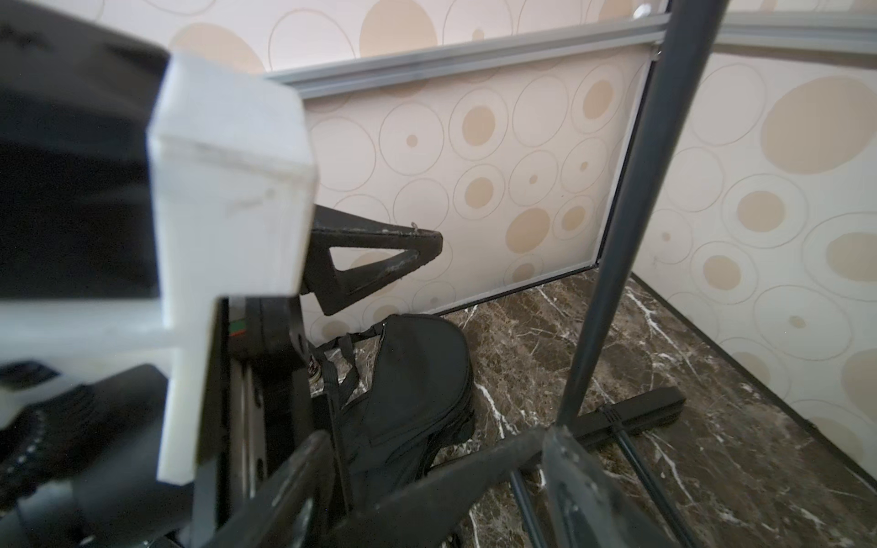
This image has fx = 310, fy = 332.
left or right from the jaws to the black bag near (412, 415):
Left
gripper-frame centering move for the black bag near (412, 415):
40 millimeters left and 300 millimeters down
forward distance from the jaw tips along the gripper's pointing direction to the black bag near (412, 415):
261 millimeters
